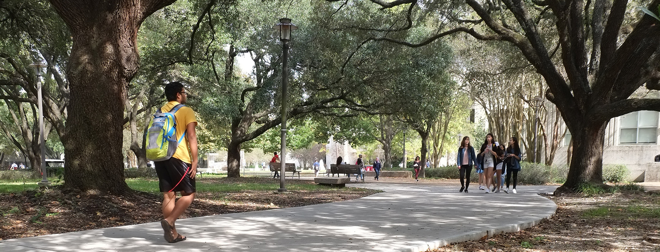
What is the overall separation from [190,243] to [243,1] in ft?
59.1

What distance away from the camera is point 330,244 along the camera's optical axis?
502cm

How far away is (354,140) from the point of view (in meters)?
41.7

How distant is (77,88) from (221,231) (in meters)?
3.78

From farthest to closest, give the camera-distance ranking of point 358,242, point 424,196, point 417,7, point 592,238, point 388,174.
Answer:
1. point 388,174
2. point 417,7
3. point 424,196
4. point 592,238
5. point 358,242

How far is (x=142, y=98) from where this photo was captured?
103 ft

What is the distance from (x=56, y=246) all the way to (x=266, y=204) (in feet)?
16.8

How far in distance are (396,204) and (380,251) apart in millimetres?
5296

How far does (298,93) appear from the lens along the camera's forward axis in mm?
20766

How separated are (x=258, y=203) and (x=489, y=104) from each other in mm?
23328

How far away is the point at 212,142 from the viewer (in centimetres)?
4594

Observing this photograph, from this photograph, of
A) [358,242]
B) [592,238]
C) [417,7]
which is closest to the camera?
[358,242]

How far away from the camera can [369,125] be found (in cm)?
4109

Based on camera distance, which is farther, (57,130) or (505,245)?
(57,130)

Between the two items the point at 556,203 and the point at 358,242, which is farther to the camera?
the point at 556,203

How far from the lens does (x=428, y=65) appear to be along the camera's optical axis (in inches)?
806

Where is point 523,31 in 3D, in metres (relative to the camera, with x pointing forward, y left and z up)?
(17.56, -6.88, 3.36)

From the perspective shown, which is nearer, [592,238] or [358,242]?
[358,242]

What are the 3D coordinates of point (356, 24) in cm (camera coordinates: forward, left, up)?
(1720, -92, 355)

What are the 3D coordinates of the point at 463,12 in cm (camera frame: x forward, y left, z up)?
(1900, -516, 438)

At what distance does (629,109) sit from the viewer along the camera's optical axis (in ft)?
38.4

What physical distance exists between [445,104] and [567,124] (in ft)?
38.4

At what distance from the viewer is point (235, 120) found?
79.4 feet
